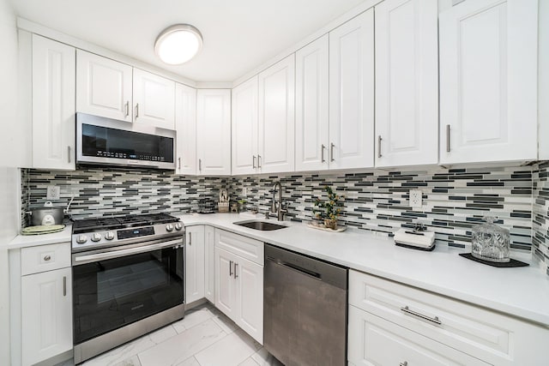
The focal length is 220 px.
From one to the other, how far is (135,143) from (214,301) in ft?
5.53

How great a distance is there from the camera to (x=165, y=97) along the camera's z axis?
7.43 feet

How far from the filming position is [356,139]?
4.75ft

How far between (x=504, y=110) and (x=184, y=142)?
2495 mm

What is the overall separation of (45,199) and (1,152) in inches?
37.0

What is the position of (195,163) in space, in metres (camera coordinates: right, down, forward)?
(-0.91, -0.23, 2.50)

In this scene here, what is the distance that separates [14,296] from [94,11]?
1.90m

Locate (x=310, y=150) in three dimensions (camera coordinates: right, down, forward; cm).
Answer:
(29, -26, 171)

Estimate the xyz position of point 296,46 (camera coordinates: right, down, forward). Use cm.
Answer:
(18, -113, 181)

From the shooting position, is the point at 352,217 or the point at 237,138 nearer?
the point at 352,217

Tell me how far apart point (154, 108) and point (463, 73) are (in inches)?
95.5

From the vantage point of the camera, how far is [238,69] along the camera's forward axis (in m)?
2.24

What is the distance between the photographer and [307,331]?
129 centimetres

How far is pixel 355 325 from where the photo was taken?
109 centimetres

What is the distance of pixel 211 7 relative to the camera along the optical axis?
1443mm

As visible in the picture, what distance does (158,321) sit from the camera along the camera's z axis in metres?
1.88

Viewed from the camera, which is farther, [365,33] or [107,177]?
[107,177]

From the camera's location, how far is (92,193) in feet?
6.89

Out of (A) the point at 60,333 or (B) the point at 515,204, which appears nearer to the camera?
(B) the point at 515,204

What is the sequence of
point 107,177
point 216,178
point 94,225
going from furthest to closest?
point 216,178, point 107,177, point 94,225

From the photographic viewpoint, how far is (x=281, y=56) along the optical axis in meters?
1.93

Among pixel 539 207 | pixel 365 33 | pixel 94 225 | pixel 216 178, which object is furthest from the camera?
pixel 216 178

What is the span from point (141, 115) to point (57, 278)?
1.46 meters
